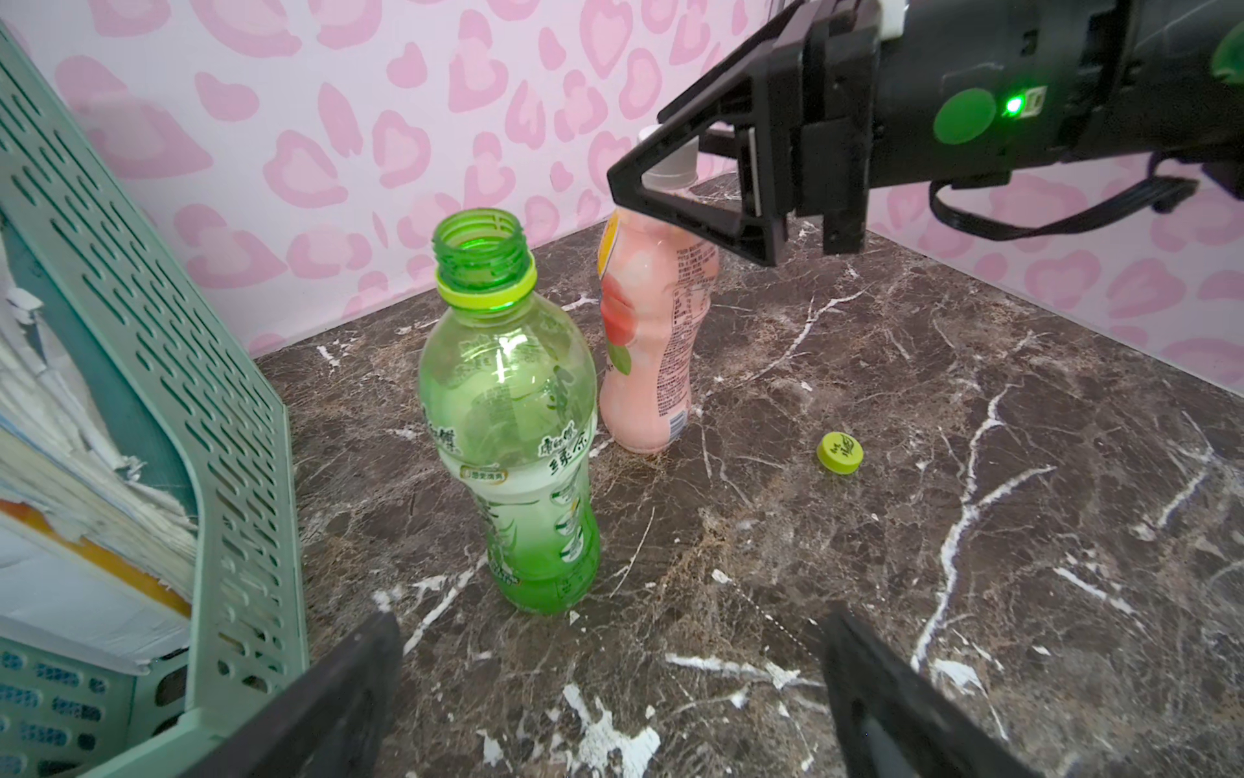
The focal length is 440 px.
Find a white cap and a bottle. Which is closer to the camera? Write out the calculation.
White cap: at (671, 174), depth ≈ 20.9 cm
Bottle: at (507, 371), depth ≈ 14.1 cm
Comparison: 14.1 < 20.9
Closer to the camera: bottle
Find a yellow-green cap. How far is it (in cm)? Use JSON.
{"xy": [840, 452], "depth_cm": 33.0}
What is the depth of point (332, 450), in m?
0.346
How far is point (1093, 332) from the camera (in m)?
0.437
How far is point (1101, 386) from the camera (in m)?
0.389
